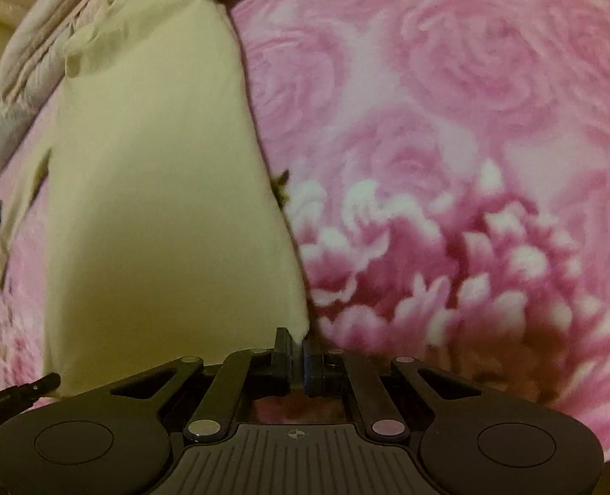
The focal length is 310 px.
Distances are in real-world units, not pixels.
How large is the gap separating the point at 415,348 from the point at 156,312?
13.2 centimetres

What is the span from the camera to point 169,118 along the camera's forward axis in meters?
0.190

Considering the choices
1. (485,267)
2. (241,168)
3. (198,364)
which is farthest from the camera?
(241,168)

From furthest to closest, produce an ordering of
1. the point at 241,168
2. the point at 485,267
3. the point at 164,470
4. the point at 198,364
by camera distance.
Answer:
1. the point at 241,168
2. the point at 485,267
3. the point at 198,364
4. the point at 164,470

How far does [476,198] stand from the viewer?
0.399 feet

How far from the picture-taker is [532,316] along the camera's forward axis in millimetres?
103

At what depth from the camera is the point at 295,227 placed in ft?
0.492

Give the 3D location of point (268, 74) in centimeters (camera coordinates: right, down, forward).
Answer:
(-2.3, -11.6, 18.4)

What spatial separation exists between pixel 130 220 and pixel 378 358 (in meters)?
0.166

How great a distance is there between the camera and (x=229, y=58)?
0.187 meters

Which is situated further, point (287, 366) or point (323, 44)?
point (323, 44)

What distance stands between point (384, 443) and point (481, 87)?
158 millimetres

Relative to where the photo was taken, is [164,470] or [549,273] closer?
[164,470]

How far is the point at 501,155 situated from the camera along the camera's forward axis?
117 mm

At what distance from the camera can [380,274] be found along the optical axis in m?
0.135

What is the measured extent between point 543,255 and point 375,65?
0.425ft

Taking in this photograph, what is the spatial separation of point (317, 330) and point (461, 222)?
81 millimetres

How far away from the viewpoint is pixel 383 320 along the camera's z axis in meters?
0.131

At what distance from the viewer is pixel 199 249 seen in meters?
0.154

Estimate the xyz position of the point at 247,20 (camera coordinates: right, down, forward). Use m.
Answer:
(-0.044, -0.192, 0.208)

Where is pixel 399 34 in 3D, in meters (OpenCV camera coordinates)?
(0.058, -0.125, 0.146)

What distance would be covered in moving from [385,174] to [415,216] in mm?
24

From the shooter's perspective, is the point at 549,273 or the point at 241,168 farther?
the point at 241,168
